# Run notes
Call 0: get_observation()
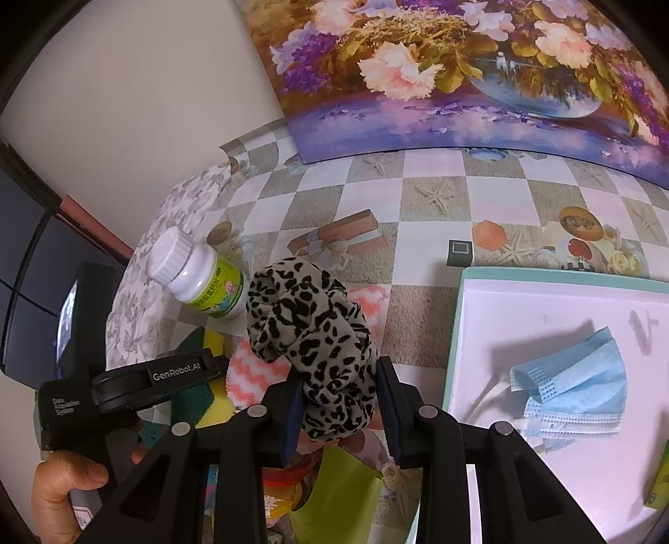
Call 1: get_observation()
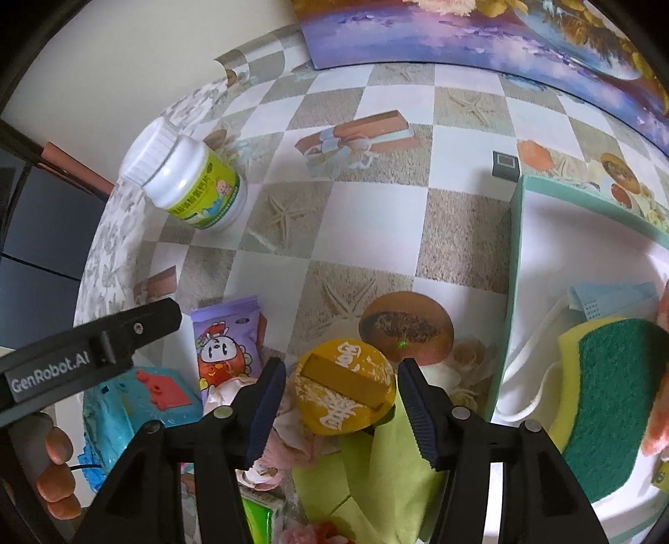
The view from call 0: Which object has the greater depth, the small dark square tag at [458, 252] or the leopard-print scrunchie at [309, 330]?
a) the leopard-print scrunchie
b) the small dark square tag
b
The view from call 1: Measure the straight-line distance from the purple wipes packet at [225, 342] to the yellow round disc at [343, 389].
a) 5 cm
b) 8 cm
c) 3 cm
b
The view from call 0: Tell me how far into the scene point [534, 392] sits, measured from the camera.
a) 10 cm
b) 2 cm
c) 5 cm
a
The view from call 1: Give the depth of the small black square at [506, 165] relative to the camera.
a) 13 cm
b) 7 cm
a
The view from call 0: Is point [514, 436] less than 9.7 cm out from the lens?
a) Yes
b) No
a
